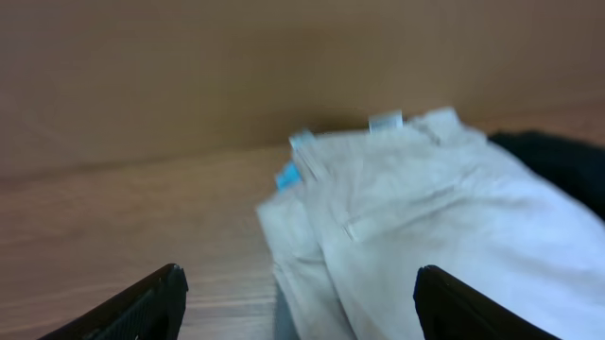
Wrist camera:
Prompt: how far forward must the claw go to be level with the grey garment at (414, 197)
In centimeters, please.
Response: 14.6cm

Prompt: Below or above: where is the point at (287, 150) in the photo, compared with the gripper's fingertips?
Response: above

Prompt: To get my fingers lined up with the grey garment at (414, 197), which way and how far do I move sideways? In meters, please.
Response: right by 0.092m

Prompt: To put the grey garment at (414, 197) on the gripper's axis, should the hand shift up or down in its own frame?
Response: down

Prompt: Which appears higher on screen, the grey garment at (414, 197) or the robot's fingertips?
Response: the grey garment at (414, 197)

